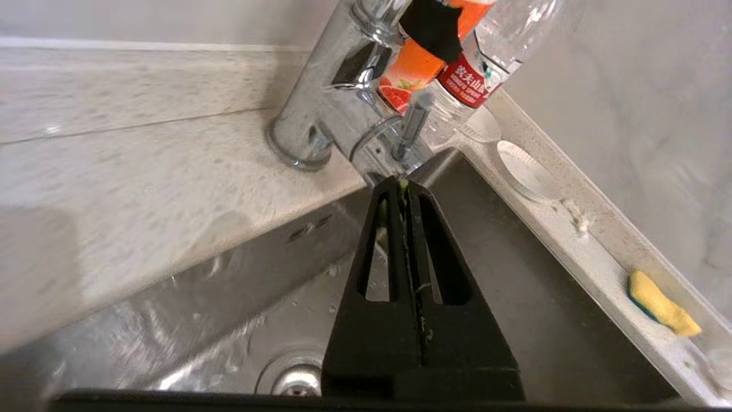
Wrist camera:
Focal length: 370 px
(1) Find the real distance, not the image one, between the point at column 429, row 71 and the point at column 619, row 379. Answer in a sentence.
Solution: The real-world distance between the point at column 429, row 71 and the point at column 619, row 379 is approximately 44.9 cm.
(2) How far would I have to move to get from the point at column 454, row 139 to the point at column 423, row 78 in a straight line? Answer in a sentence.
Solution: Measured point to point, the point at column 454, row 139 and the point at column 423, row 78 are 16.7 cm apart.
(3) How much distance separates the camera from the point at column 423, row 78? Answer in a sentence.
Solution: The camera is separated from the point at column 423, row 78 by 27.4 cm.
(4) Could you figure out which of the point at column 619, row 379 and the point at column 461, row 55 is farther away? Answer in a sentence.
Solution: From the camera's viewpoint, the farther of the point at column 619, row 379 and the point at column 461, row 55 is the point at column 619, row 379.
(5) Is it the case that the point at column 454, row 139 is closer to the camera than the point at column 429, row 71?
Solution: no
